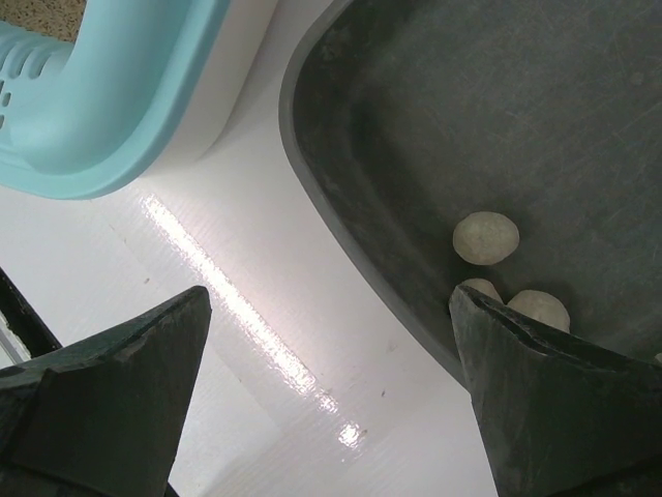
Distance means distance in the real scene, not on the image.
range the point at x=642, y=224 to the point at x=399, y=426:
18.9 centimetres
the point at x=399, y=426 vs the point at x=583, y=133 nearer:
The point at x=583, y=133
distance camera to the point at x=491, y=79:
24.1 centimetres
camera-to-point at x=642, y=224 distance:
22.4 centimetres
